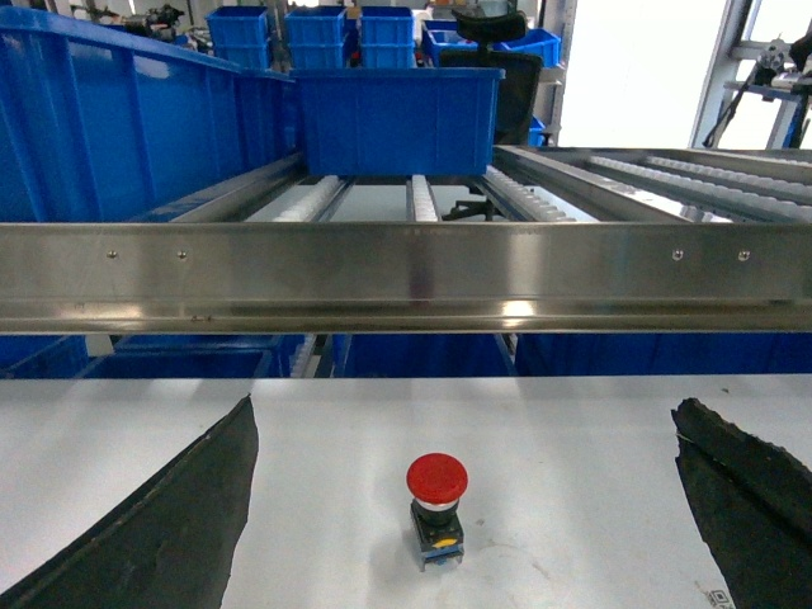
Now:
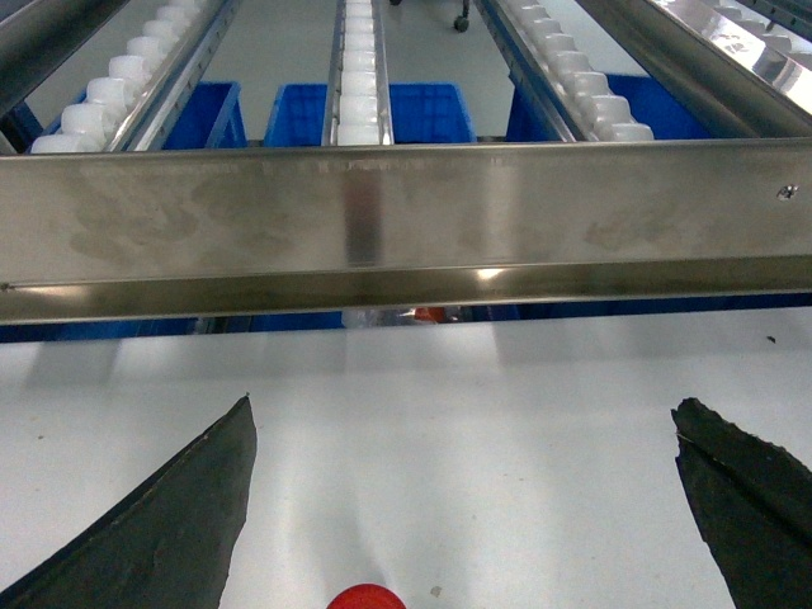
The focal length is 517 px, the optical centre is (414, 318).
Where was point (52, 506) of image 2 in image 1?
hidden
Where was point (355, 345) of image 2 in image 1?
[418, 386]
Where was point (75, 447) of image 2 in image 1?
hidden
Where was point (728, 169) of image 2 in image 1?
[640, 238]
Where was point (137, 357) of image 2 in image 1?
[266, 387]
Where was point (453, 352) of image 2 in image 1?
[487, 391]
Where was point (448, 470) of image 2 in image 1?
[486, 454]
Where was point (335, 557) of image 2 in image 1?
[406, 499]
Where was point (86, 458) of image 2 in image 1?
hidden
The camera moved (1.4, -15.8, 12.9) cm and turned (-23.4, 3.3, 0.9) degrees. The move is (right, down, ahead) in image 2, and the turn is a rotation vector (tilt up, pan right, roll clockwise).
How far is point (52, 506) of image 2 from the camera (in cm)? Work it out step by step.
In image 1: hidden, so can't triangulate
Estimated depth ≈ 29.0 cm
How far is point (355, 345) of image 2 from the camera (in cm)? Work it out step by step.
In image 1: (418, 386)
Lens distortion: small
With the camera's turn undone = (418, 386) rotated by (23.4, -3.3, -0.9) degrees = (387, 171)
Disparity in y = 171 - 345 = -174 px
Pixels from centre = 171 - 318 = -147 px
Depth = (focal length * move down - pixels from centre * move ahead) / disparity = (517 * (-15.8) - (-147) * 12.9) / (-174) = (-8168.6 - (-1896.3)) / (-174) = -6272.3 / (-174) = 36.0 cm
